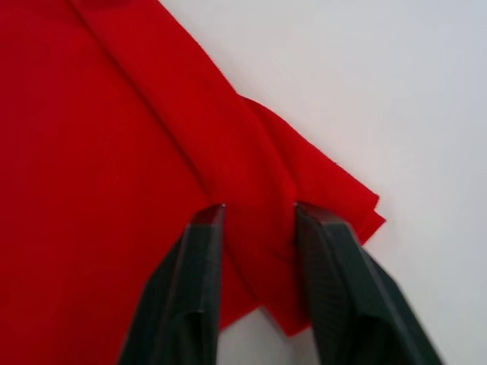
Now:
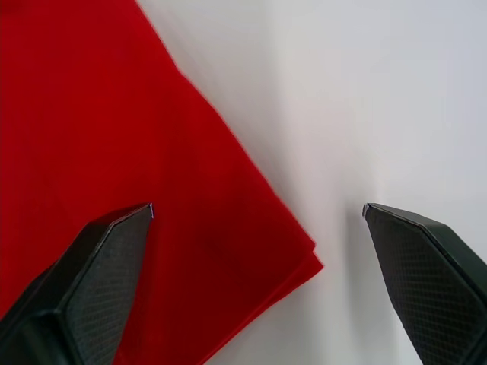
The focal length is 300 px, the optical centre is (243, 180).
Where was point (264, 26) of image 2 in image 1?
[266, 35]
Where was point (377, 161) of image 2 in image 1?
[382, 114]
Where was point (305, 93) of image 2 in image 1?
[308, 71]
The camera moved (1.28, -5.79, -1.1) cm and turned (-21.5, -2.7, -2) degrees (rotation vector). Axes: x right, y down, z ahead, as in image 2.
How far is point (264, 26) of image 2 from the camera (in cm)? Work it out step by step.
Same point in image 1: (266, 35)
Lens distortion: small
Without the rotation = (266, 35) rotated by (21.5, 2.7, 2) degrees = (300, -145)
Disparity in y = -145 - 26 = -171 px
Pixels from centre = -145 - 180 = -325 px
Depth = (focal length * move down - pixels from centre * move ahead) / disparity = (300 * (-5.79) - (-325) * (-1.1)) / (-171) = (-1737 - 357.5) / (-171) = -2094.5 / (-171) = 12.2 cm
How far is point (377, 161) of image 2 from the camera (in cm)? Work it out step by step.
Same point in image 1: (382, 114)
Lens distortion: small
Without the rotation = (382, 114) rotated by (21.5, 2.7, 2) degrees = (431, -19)
Disparity in y = -19 - 161 = -180 px
Pixels from centre = -19 - 180 = -199 px
Depth = (focal length * move down - pixels from centre * move ahead) / disparity = (300 * (-5.79) - (-199) * (-1.1)) / (-180) = (-1737 - 218.9) / (-180) = -1955.9 / (-180) = 10.9 cm
